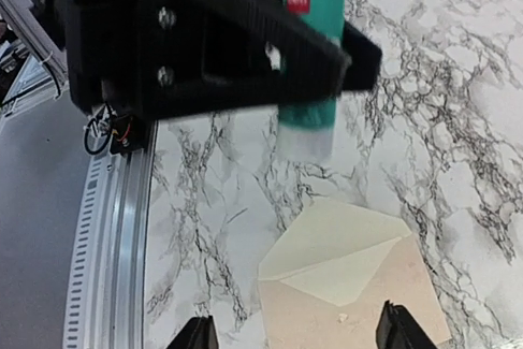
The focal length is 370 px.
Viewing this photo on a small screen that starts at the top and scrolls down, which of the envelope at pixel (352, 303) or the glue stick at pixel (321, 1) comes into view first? the glue stick
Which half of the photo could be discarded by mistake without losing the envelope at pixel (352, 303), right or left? left
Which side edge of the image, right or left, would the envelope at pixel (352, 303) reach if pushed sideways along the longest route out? left
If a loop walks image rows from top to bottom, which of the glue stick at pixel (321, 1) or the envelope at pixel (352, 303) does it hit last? the envelope
